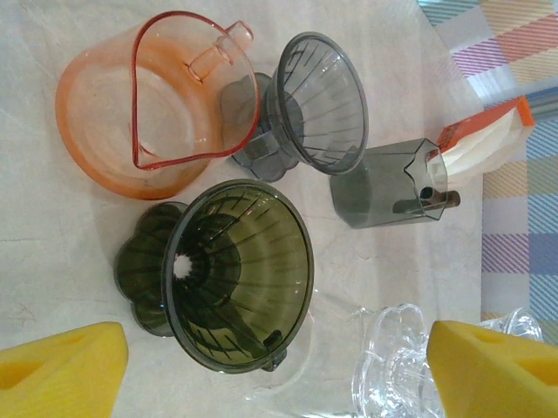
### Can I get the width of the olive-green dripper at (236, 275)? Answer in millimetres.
126 mm.

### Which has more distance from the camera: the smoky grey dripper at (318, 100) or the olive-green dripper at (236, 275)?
The smoky grey dripper.

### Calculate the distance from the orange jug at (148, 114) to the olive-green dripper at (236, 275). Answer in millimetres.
130 mm.

